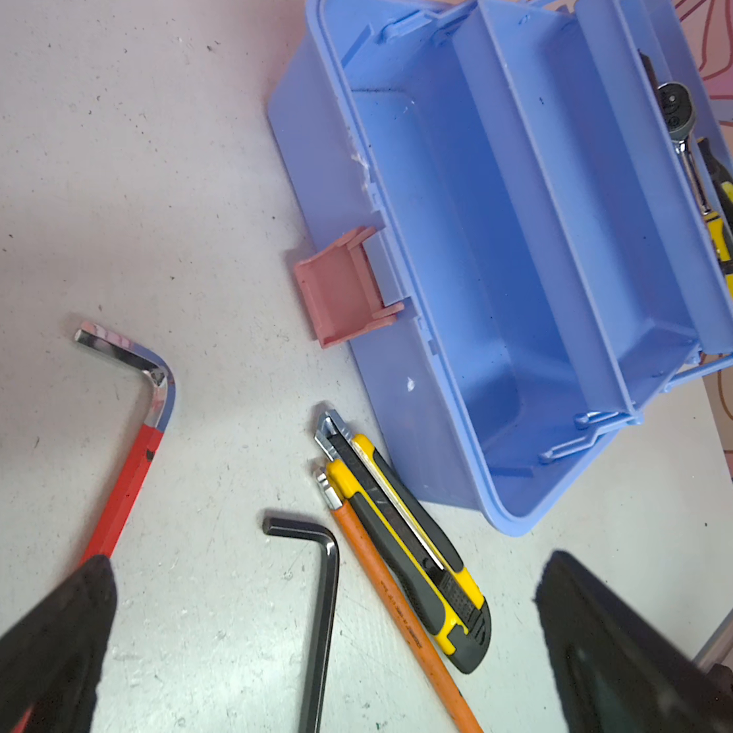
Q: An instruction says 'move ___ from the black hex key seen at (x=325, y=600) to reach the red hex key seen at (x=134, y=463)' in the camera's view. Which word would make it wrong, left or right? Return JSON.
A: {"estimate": "right"}
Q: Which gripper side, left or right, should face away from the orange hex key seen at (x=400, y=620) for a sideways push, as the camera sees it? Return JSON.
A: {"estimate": "left"}
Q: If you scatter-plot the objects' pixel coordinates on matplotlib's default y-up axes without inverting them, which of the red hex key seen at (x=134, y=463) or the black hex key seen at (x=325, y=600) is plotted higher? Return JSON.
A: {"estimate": "the black hex key"}
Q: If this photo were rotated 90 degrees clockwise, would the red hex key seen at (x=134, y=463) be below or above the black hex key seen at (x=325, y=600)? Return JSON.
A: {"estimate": "above"}
